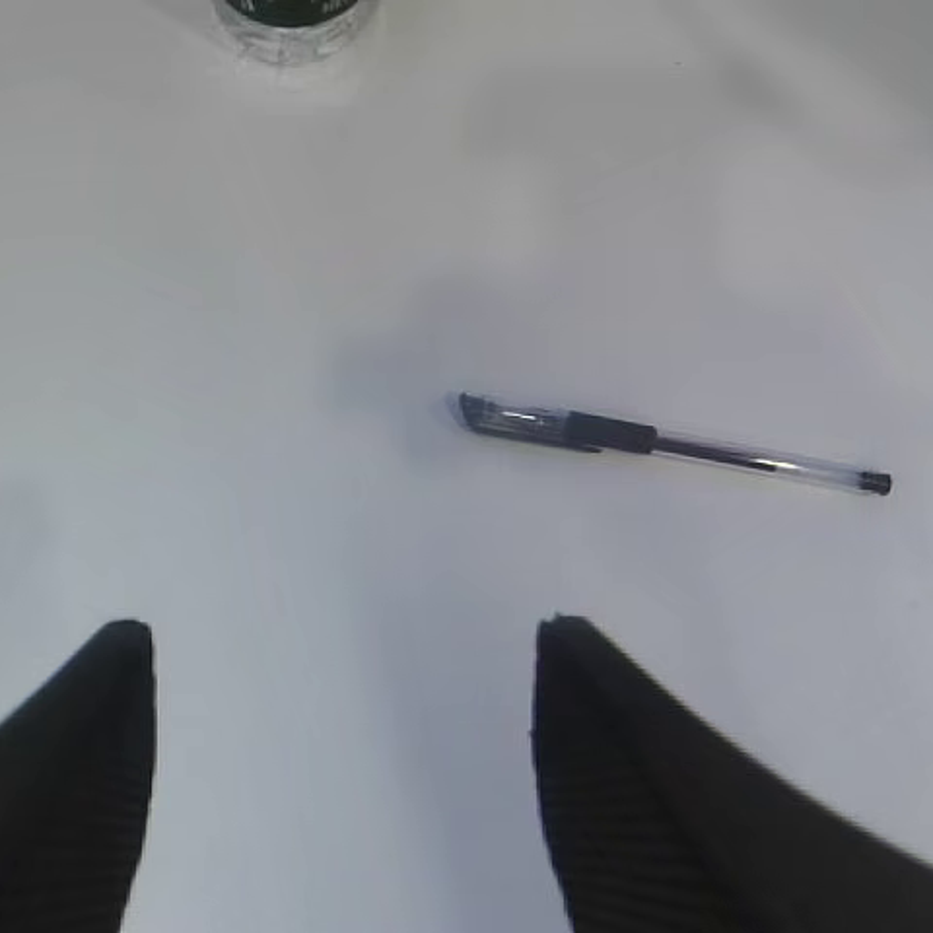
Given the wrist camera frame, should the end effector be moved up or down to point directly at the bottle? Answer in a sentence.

Judging by the wrist camera, the tool tip reaches alignment with the bottle by moving up.

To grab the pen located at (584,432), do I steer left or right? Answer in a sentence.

Relative to the gripper, the pen is on the right.

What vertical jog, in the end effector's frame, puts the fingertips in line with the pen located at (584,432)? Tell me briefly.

It's 4.5 centimetres down.

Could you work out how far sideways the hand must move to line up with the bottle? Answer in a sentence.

Laterally, the bottle lies away from the gripper tips by 0.8 centimetres to the left.

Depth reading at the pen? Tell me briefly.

The pen is at a depth of 32.9 centimetres.

